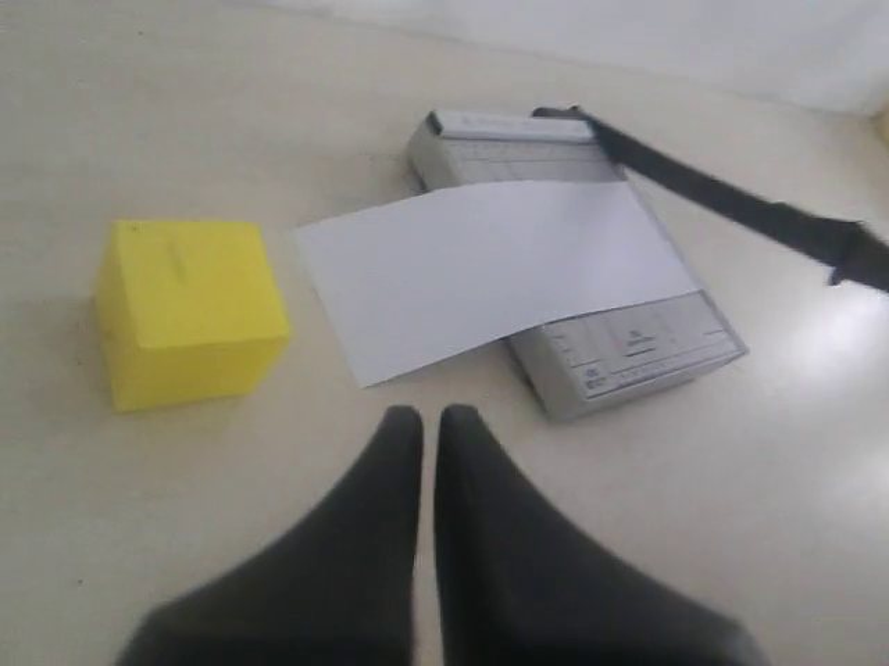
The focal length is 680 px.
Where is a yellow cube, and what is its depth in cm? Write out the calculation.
Location: (189, 312)
Opposite edges: (98, 320), (280, 292)
Size in pixels = √((280 − 98)² + (320 − 292)²) = 184 px
Physical size ≈ 8.2 cm
Distance = focal length × physical size / size in pixels = 680 × 8.2 / 184 = 30.3 cm
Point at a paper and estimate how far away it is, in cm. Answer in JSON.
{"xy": [488, 271], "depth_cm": 41.9}
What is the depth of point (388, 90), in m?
0.527
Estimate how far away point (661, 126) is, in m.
0.719
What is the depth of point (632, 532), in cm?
39.9
